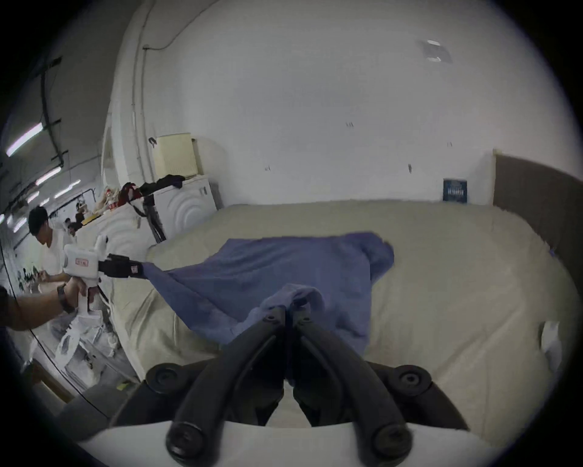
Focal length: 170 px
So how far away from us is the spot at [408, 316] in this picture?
250 mm
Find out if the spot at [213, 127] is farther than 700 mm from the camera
yep
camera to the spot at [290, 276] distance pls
393 mm
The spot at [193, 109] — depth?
1313 mm
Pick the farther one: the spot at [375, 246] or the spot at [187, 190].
the spot at [187, 190]
